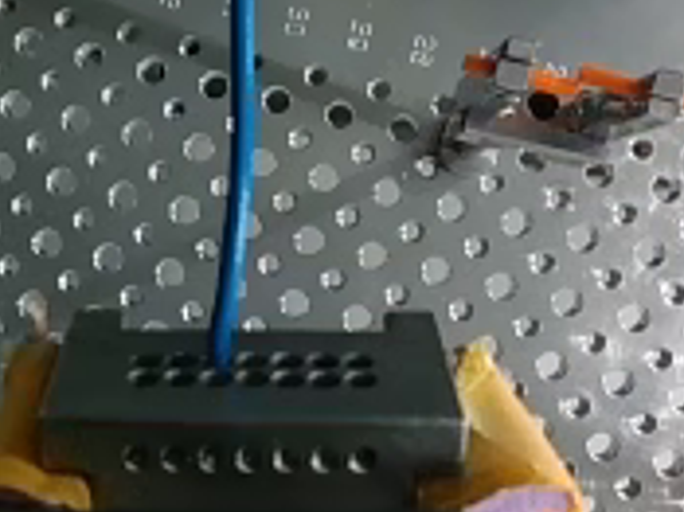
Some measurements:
Work out which of point (384, 158) and point (670, 111) is closer to the camera. Format: JSON

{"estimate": "point (670, 111)"}

Camera distance of point (259, 252), in cm? Format: JSON

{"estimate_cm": 36.3}

i need the depth for the connector near (256, 384)
Answer in cm. Format: JSON

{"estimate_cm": 12.3}

What depth would a depth sensor at the camera report for point (529, 76), in cm? Format: JSON

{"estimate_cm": 19.8}

If you measured straight from point (384, 158) to point (611, 119) with a ruler, what would you get, in cm? Format: JSON

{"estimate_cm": 14.5}

which is nearer, point (611, 119) or point (615, 420)
Format: JSON

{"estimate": "point (611, 119)"}

Guess how far point (615, 33) is from the lens. Answer in cm. Format: JSON

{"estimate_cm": 36.3}

Please compute the straight-line distance between point (529, 76) and the connector near (256, 384). Answer in cm. Format: JSON

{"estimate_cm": 9.6}

